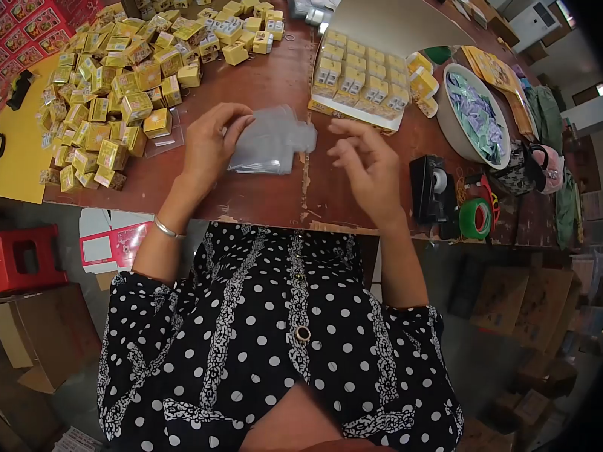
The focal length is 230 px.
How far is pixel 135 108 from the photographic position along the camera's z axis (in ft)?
0.978

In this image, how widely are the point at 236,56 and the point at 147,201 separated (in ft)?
1.176

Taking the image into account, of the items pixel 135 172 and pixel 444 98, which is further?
pixel 444 98

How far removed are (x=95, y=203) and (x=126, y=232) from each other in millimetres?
452

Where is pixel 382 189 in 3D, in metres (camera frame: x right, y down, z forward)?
(0.098, -0.043, 0.267)

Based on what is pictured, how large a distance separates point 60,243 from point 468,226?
5.605 ft

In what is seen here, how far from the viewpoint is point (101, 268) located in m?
0.685

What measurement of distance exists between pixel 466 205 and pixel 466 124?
0.718 ft

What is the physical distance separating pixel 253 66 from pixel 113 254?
857mm

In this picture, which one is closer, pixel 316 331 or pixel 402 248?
pixel 316 331

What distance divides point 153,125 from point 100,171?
13.8 centimetres

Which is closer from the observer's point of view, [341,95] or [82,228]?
[341,95]

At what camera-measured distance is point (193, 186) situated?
0.933ft

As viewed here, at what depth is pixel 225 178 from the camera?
0.409 meters

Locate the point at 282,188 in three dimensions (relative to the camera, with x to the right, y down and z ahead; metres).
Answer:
(-0.035, -0.071, 0.437)

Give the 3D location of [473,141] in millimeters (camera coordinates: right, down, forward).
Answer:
(483, -221, 481)

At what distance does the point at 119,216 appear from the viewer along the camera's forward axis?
0.721m

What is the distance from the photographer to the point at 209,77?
40.9cm

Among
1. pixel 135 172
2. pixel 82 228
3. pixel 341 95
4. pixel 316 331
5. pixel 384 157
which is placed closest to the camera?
pixel 316 331

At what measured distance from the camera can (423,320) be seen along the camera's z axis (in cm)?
33.1

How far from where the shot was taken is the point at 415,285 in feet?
1.101

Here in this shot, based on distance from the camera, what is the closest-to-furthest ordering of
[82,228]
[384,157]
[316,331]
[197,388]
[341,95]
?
[197,388] → [316,331] → [384,157] → [341,95] → [82,228]

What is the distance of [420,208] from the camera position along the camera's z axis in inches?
18.40
